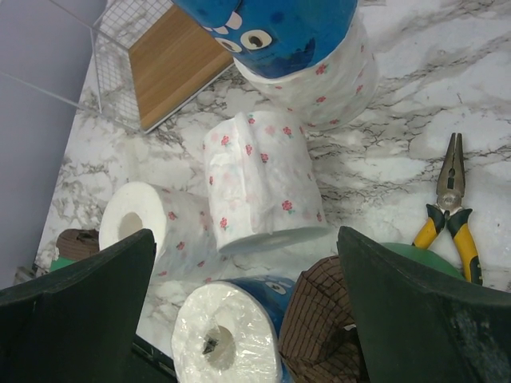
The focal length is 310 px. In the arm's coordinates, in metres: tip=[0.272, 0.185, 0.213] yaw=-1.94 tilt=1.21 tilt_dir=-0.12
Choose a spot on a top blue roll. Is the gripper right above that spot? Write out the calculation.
Top blue roll: at (279, 37)
Going straight down, the gripper lands at: (359, 255)
Offset right in the image ≈ 0.004 m
Offset up in the image ≈ 0.136 m
Image right, in the arm's axes = (cos(yaw), sin(yaw)) = (cos(-1.94), sin(-1.94)) = (-0.361, -0.933)
Image up, in the arm's axes = (-sin(yaw), cos(yaw)) = (0.933, -0.361)
Move = offset right × image right + offset up × image up = 0.004 × (-0.361, -0.933) + 0.136 × (0.933, -0.361) = (0.125, -0.053) m
New position = tip + move = (0.272, 0.185) + (0.125, -0.053) = (0.397, 0.132) m
Distance to move = √(0.125² + (-0.053)²) = 0.136 m
Lined up (within 0.02 m)? 0.136 ≥ 0.02, so no
